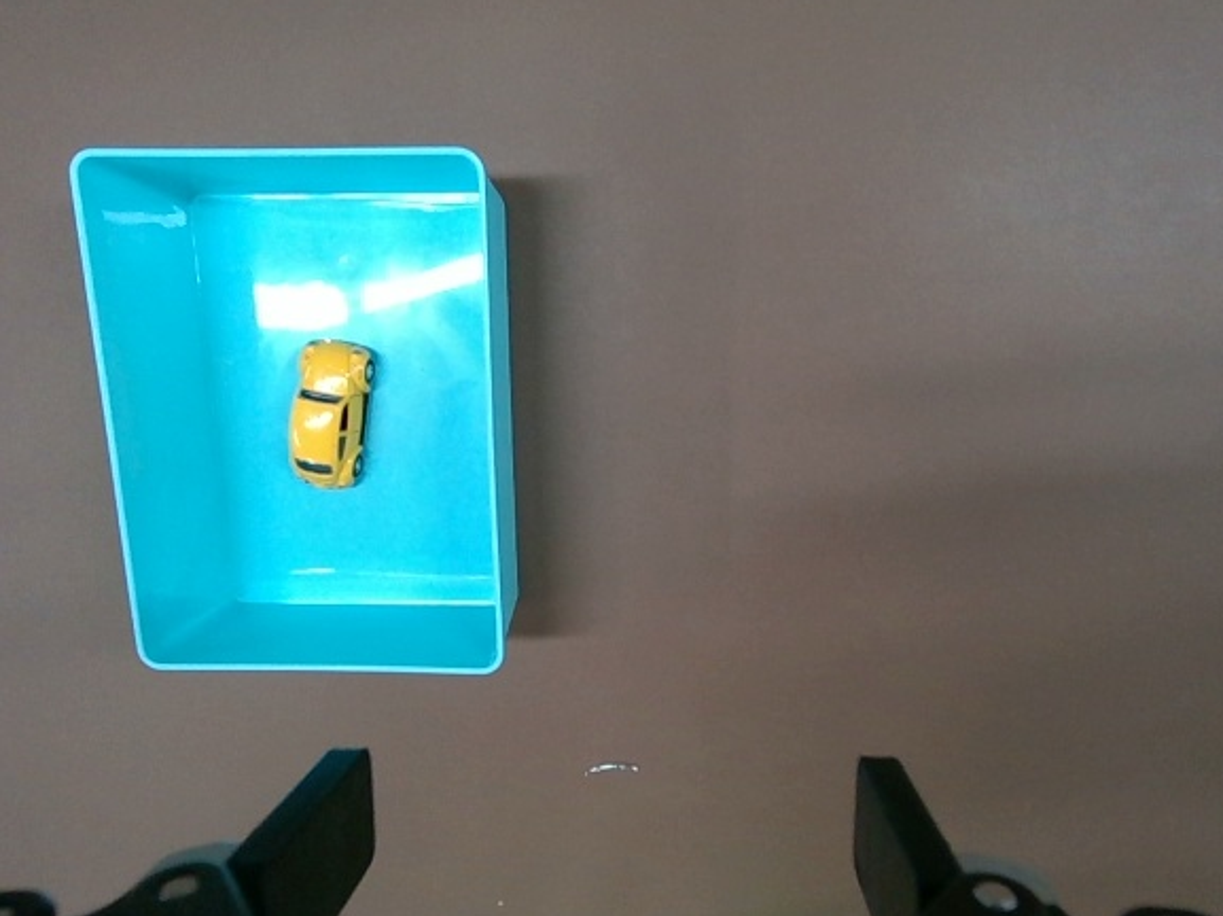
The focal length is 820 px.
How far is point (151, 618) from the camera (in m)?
0.537
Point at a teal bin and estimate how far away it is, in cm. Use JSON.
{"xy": [225, 259], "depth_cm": 57.9}
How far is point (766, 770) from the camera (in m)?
0.657
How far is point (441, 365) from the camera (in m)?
0.593
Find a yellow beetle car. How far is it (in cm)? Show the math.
Position in the image: (329, 418)
Endpoints: (322, 485), (339, 342)
Apparent size = √((339 − 322)² + (485 − 342)²) = 144 px
Physical size ≈ 10.2 cm
Depth = focal length × physical size / apparent size = 820 × 10.2 / 144 = 58.1 cm
